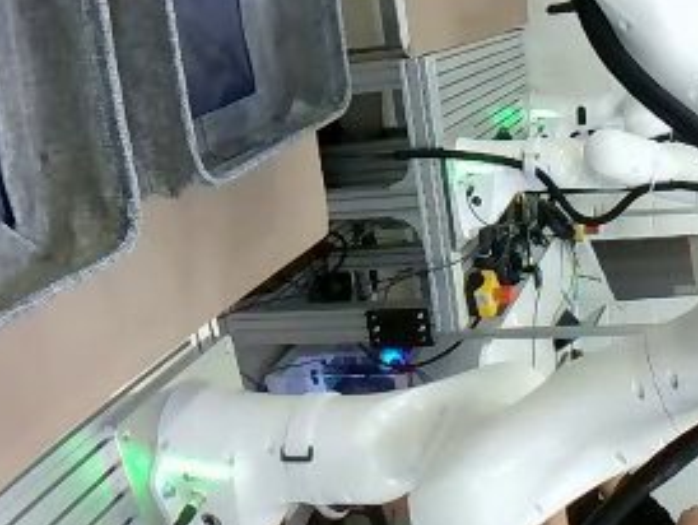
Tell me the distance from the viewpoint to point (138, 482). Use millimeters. 849
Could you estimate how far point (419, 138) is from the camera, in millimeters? 1718
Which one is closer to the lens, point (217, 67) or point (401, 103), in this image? point (217, 67)
